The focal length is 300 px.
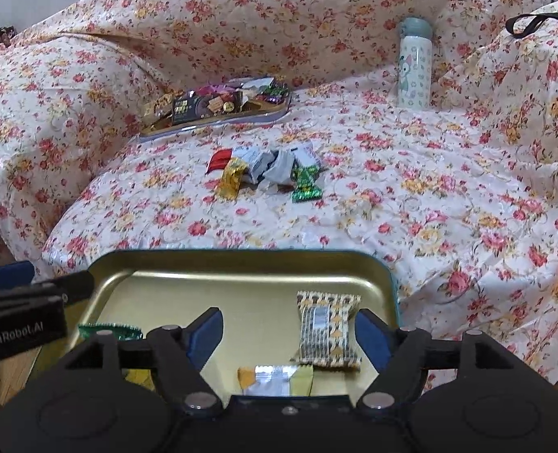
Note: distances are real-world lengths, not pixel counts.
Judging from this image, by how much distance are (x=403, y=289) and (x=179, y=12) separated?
64.5 cm

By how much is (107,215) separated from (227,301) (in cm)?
24.9

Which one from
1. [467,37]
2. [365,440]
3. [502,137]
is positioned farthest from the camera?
[467,37]

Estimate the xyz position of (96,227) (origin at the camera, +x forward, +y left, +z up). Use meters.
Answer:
(0.371, 0.257, 0.001)

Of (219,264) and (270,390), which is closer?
(270,390)

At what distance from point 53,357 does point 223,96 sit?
48.6cm

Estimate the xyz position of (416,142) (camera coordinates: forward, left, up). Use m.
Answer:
(0.407, -0.203, 0.128)

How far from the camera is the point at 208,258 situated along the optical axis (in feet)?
0.94

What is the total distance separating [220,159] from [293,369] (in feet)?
1.05

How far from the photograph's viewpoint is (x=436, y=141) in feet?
1.31

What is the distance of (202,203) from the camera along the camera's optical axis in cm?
36.7

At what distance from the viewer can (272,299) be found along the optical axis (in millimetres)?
263

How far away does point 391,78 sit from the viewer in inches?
21.78

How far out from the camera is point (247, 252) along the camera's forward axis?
276mm

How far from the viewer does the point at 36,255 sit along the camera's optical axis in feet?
1.26

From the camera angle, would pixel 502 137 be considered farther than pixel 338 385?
Yes

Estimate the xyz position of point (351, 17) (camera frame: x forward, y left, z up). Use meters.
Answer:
(0.471, -0.134, 0.404)

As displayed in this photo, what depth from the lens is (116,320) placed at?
26.7cm

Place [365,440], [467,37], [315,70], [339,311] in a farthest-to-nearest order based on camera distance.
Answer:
[315,70], [467,37], [339,311], [365,440]

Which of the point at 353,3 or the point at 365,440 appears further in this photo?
the point at 353,3

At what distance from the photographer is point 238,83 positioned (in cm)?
59.3

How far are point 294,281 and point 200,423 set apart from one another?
0.749ft

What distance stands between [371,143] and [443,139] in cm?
11.5
